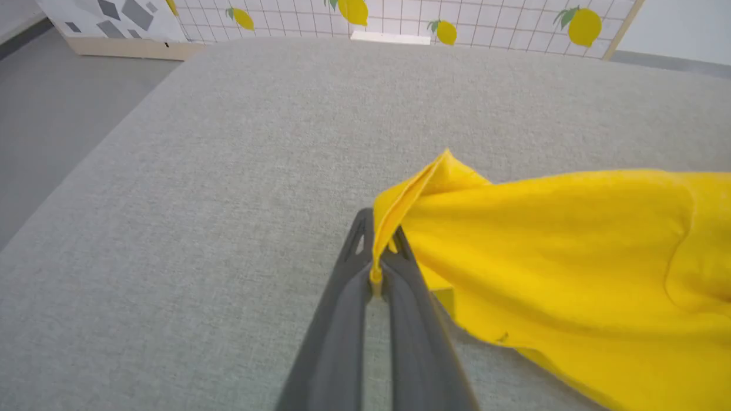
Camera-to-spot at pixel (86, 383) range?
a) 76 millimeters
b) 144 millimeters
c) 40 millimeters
b)
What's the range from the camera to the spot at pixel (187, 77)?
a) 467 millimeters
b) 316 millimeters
b)
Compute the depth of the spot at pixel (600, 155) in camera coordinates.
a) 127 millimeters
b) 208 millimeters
b)
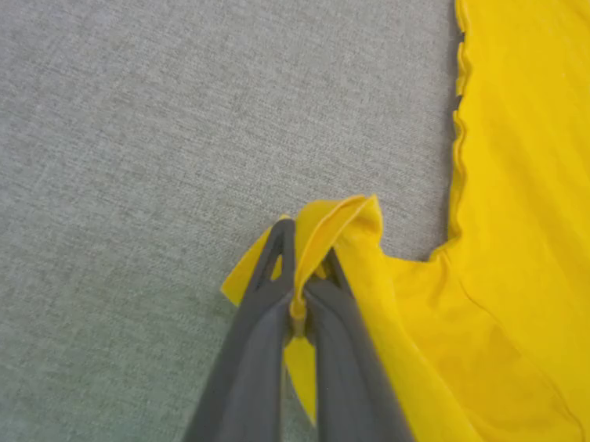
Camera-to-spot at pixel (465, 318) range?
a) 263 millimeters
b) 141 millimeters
b)
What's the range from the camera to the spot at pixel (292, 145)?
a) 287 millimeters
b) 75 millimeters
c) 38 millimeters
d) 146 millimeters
d)
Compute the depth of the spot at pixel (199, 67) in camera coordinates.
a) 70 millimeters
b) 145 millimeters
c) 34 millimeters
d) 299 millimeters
b)
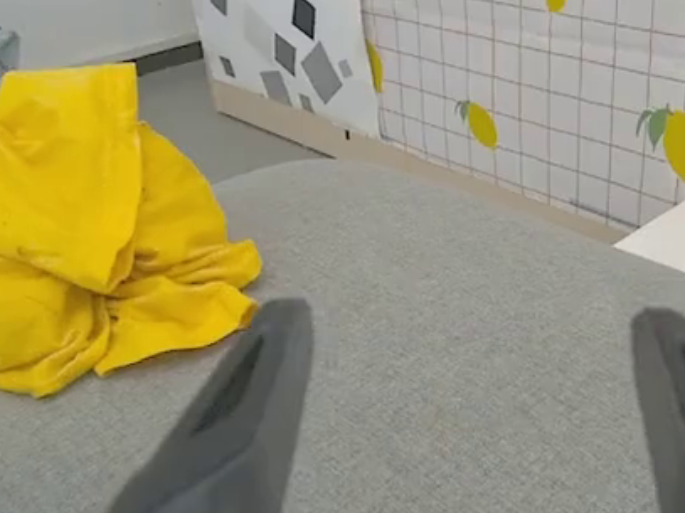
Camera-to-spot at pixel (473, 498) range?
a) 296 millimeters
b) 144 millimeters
a)
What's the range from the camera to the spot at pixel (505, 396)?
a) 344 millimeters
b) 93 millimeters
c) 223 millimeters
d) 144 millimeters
a)
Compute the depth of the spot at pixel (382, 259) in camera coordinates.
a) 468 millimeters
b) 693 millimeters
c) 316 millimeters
a)
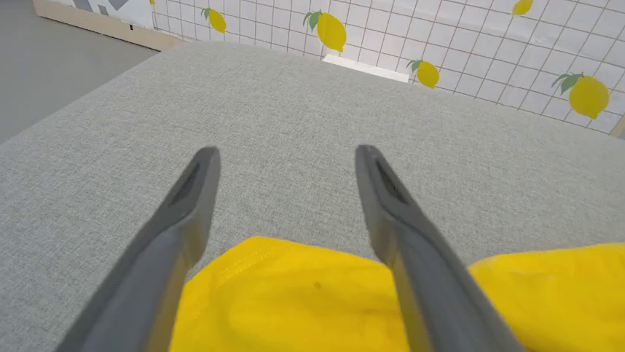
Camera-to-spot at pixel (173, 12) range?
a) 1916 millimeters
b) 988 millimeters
b)
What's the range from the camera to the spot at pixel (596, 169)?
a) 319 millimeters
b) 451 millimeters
a)
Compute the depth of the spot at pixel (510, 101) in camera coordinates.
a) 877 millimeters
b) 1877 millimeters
a)
